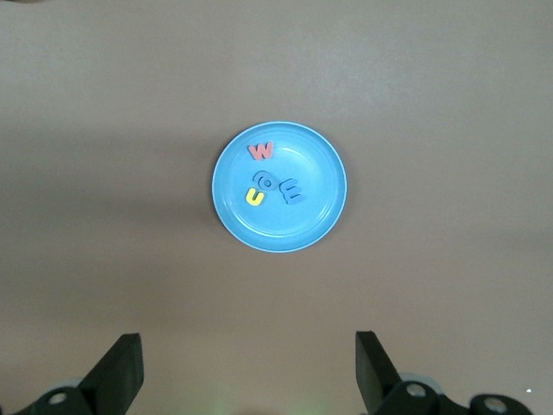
camera range to the spot at pixel 545,132:
53.9 centimetres
depth reading for the spot at pixel 42,116:
52.3 centimetres
camera-to-spot at pixel 236,278 distance:
59.7 centimetres
the spot at pixel 337,34 camera range:
49.9 centimetres
distance from camera to the spot at pixel 248,104:
52.3 centimetres
dist the spot at pixel 236,278 to the spot at pixel 337,34:
40.0 centimetres
